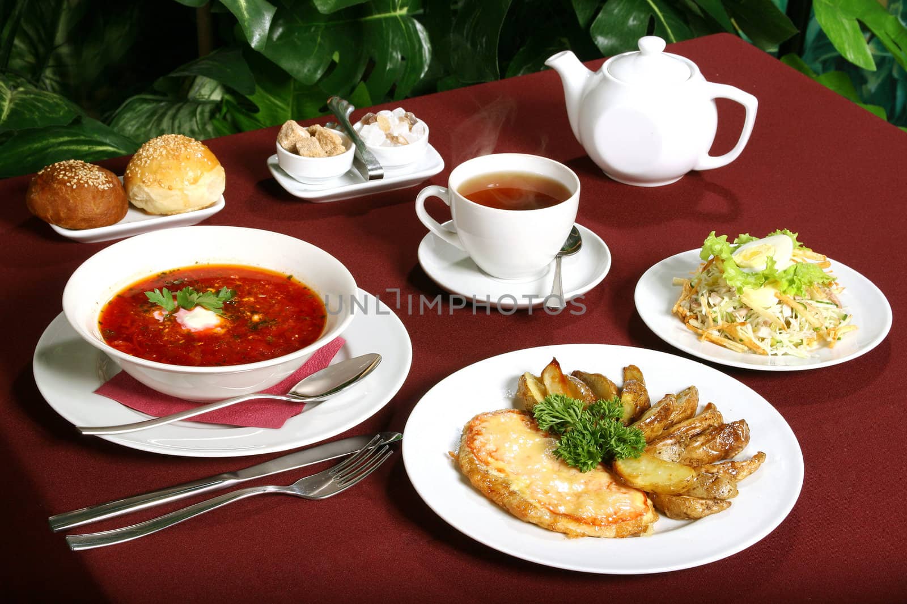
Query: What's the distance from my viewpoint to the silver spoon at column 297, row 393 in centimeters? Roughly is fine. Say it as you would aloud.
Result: Eighty-one centimetres.
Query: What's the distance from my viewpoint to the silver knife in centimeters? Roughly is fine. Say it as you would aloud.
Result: Seventy-seven centimetres.
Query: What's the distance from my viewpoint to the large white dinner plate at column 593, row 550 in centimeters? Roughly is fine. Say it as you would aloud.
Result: Seventy-one centimetres.
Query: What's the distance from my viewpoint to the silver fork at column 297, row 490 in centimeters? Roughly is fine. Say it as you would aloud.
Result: Seventy-seven centimetres.
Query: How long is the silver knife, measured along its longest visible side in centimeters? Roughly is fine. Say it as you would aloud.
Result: Twenty-two centimetres.
